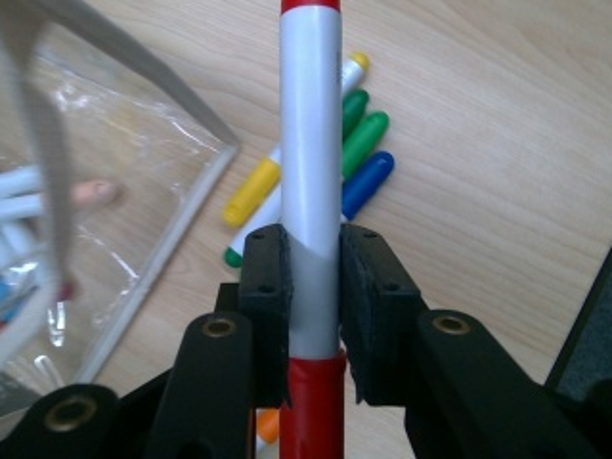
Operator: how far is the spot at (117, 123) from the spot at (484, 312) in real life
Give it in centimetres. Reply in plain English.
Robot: The vector from the spot at (484, 312) to the spot at (117, 123) has a length of 26.7 cm.
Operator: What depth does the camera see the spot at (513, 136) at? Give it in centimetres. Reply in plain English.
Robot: The spot at (513, 136) lies at roughly 26.7 cm from the camera.
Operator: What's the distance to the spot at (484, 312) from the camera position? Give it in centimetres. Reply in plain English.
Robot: The camera sees the spot at (484, 312) at a depth of 25.5 cm.
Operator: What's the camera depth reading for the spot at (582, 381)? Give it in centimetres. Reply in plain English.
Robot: From the look of it, the spot at (582, 381) is 87.5 cm from the camera.
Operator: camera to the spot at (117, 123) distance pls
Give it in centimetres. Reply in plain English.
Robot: The spot at (117, 123) sits 27.7 cm from the camera.
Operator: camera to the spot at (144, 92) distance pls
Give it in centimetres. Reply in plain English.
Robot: The camera sees the spot at (144, 92) at a depth of 27.9 cm.
